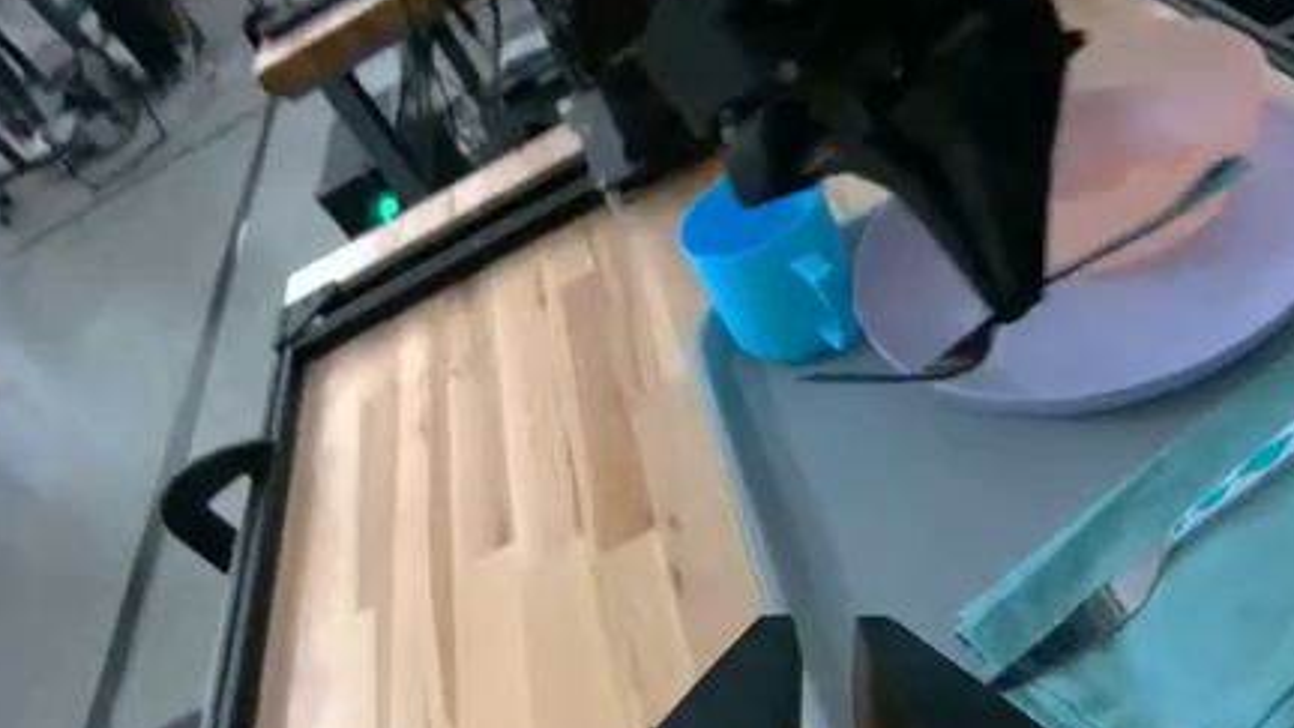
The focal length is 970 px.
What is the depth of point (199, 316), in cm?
324.7
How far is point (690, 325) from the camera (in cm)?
65.5
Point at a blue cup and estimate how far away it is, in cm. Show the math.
Location: (765, 253)
Edge pixels: (714, 299), (840, 236)
Size in the image = sqrt((840 - 714)**2 + (299 - 236)**2) = 141 px
True size ~ 7.7 cm
Depth = focal length * true size / size in the image = 970 * 7.7 / 141 = 53.0 cm
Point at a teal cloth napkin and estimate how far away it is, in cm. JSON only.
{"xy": [1193, 705], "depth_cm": 36.0}
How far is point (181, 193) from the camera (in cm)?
411.5
